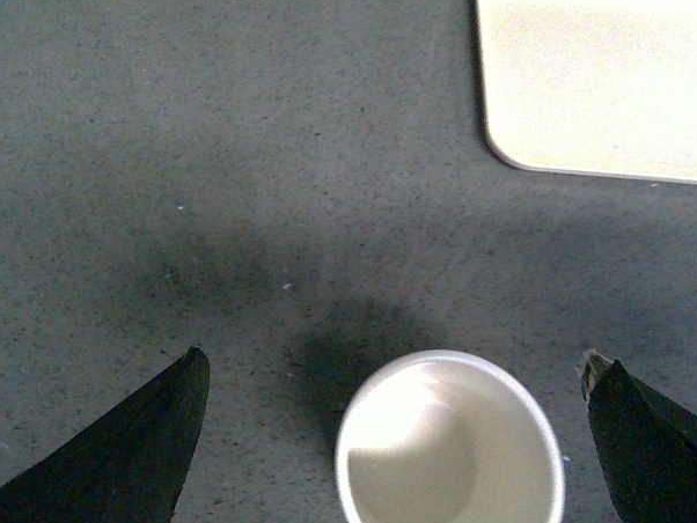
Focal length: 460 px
how far is the spot at [382, 278] from the spot at [119, 34] in real life
I need it in inches. Just the number. Answer: 11.8
how far is the spot at [195, 191] from the spot at [417, 485] in real life
I need it in inches. Just the number. Answer: 9.1
how far is the spot at [515, 414] from the spot at [371, 353] in real life
I need it in inches. Just the number. Answer: 3.6
How far away does the spot at [195, 191] sit from the point where this was shot? I need it in inches. Just the number. Answer: 12.4
what depth is the spot at [417, 485] at
I need it in inches. Just the number. Answer: 9.8
Estimate depth: the spot at [371, 353]. I need it in inches. Just the number. Answer: 10.9
Am I right that the spot at [382, 278] is closer to the camera than the spot at [119, 34], or not? (yes/no) Answer: Yes
What distance is the spot at [515, 414] from the camera at? I need it in inches. Just the number. Answer: 8.3
